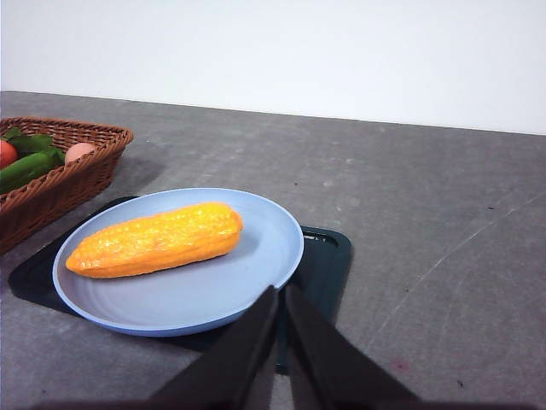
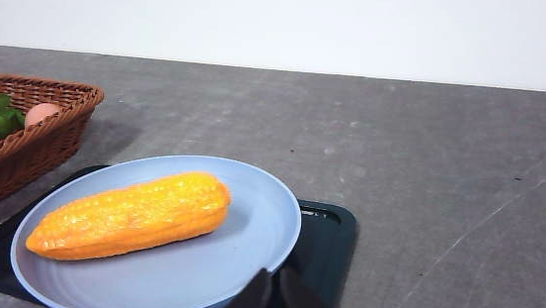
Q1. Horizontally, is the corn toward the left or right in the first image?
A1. left

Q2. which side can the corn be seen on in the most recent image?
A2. left

